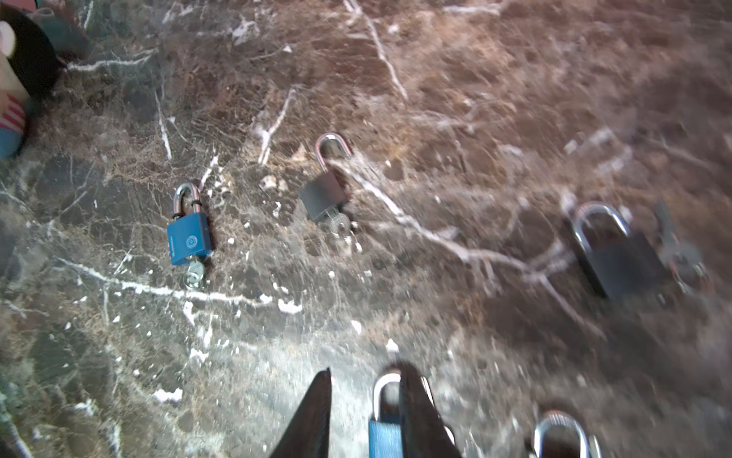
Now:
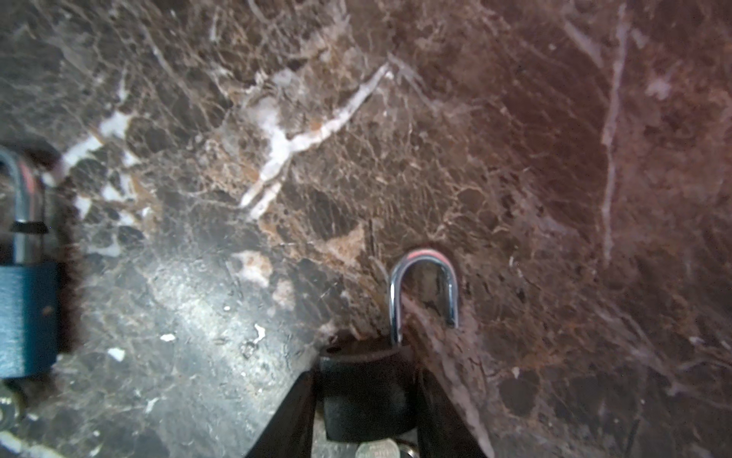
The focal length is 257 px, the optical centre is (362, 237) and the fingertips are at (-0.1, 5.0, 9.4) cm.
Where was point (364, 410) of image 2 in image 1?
[318, 199]
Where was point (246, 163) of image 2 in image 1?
[256, 148]
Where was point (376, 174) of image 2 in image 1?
[300, 123]
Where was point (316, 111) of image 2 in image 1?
[273, 117]
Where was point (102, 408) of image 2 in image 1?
[231, 265]
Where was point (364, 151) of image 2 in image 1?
[293, 119]
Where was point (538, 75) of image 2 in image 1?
[345, 56]
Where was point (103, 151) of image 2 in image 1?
[212, 171]
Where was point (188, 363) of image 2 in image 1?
[256, 231]
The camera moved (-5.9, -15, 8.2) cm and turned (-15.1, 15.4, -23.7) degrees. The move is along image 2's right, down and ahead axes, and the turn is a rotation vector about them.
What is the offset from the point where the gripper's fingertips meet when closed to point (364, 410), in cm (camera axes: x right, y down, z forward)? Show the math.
Match in image 1: (318, 199)
Lens distortion: small
Without the rotation = (318, 199) rotated by (15.1, -15.4, 23.7) degrees = (274, 87)
Shift in y = 87 - 410 = -323 px
Pixels from centre = 87 - 237 = -150 px
Depth = (focal length * move down - pixels from centre * move ahead) / shift = (257 * (-15) - (-150) * 8.2) / (-323) = (-3855 - (-1230)) / (-323) = -2625 / (-323) = 8.1 cm
Right of the camera: about 0.1 cm
Down from the camera: about 5.1 cm
Offset = (right, down, depth) - fingertips = (0.1, 5.1, 8.1) - (-0.1, 5.0, 9.4) = (0.2, 0.1, -1.3) cm
Between the fingers? yes
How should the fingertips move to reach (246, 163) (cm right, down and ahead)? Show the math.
Match in image 1: (256, 148)
Lens distortion: small
Without the rotation = (256, 148) rotated by (15.1, -15.4, 23.7) degrees = (216, -27)
Shift in y = -27 - 163 = -190 px
Pixels from centre = -27 - 237 = -264 px
Depth = (focal length * move down - pixels from centre * move ahead) / shift = (257 * (-15) - (-264) * 8.2) / (-190) = (-3855 - (-2164.8)) / (-190) = -1690.2 / (-190) = 8.9 cm
Right of the camera: about -4.1 cm
Down from the camera: about -2.4 cm
Offset = (right, down, depth) - fingertips = (-4.1, -2.4, 8.9) - (-0.1, 5.0, 9.4) = (-4.0, -7.4, -0.5) cm
Between the fingers? no
